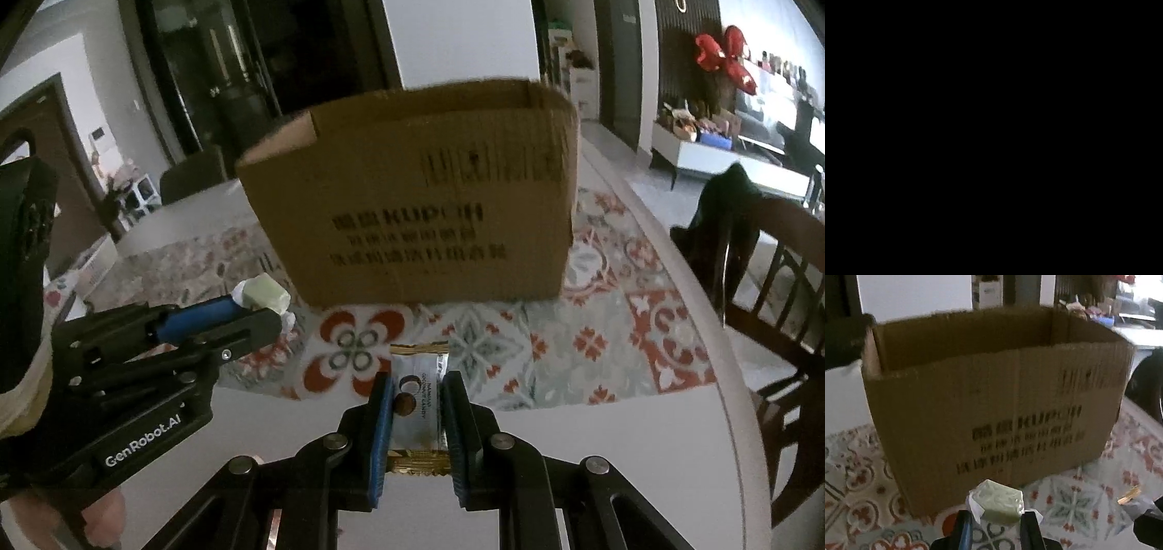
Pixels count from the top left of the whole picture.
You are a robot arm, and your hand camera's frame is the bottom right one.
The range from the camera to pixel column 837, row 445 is 31.5cm.
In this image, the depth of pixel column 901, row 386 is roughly 14.9cm.
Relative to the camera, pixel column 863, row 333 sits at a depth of 59.5cm.
